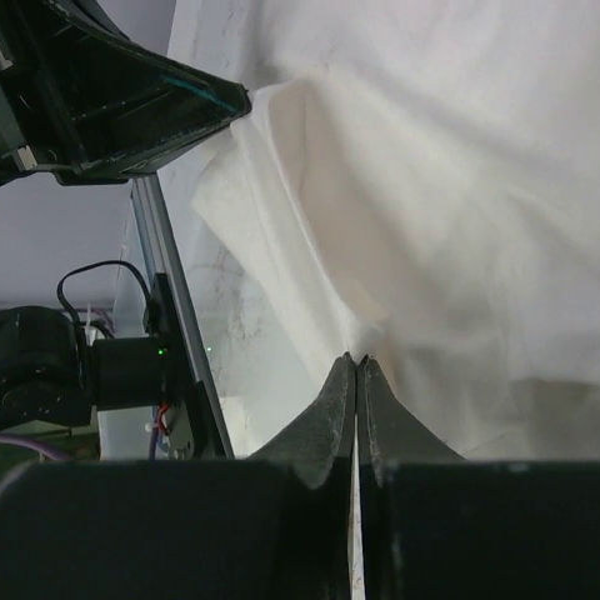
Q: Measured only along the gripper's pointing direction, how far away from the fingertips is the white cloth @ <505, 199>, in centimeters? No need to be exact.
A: Still 3 cm.
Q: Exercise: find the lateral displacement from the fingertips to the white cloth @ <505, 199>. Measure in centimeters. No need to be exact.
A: 4 cm right, more or less.
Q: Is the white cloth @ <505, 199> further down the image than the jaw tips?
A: No.
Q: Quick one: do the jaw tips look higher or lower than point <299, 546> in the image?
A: In the image, the jaw tips appear higher than point <299, 546>.
